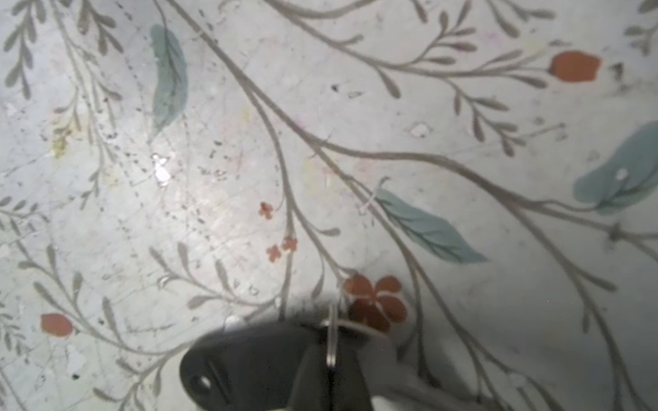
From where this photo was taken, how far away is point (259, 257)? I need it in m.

I'd estimate 0.108 m.

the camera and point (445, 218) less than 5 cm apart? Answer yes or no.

No

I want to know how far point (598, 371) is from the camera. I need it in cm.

It's roughly 10.2 cm from the lens.

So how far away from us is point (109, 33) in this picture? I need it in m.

I'd estimate 0.097 m.

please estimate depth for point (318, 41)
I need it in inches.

About 3.5 in.

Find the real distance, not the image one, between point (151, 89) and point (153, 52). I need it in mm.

Just about 9 mm.

